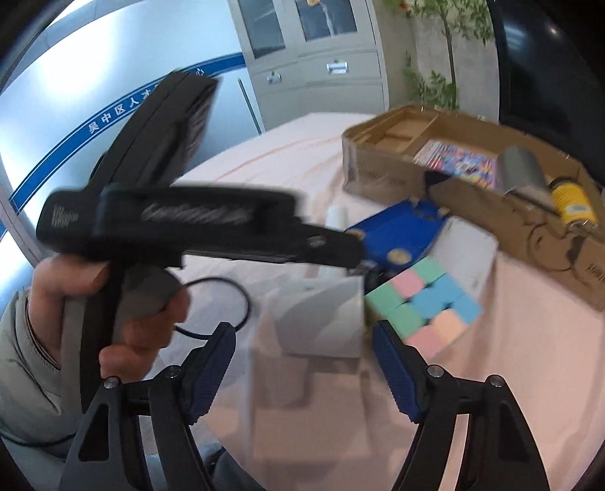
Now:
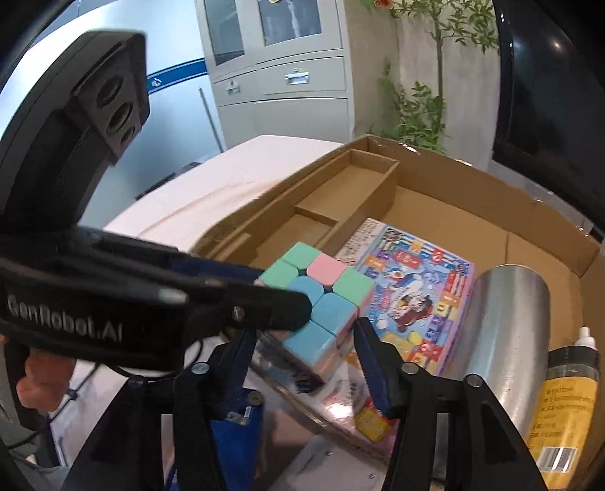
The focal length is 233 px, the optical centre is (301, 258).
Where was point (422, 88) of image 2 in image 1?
[438, 77]
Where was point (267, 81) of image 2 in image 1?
[309, 71]
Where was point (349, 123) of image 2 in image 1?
[384, 104]
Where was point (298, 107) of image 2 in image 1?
[339, 92]
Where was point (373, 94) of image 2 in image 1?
[400, 81]
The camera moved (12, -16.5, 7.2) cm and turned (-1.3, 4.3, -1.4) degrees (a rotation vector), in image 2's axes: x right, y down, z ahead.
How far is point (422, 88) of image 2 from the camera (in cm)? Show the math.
Match in image 1: (438, 77)
Lens distortion: too large to triangulate
Depth by eye: about 58.8 cm
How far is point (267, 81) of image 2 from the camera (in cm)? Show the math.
Match in image 1: (309, 71)
Lens distortion: too large to triangulate
Depth by eye: about 66.7 cm
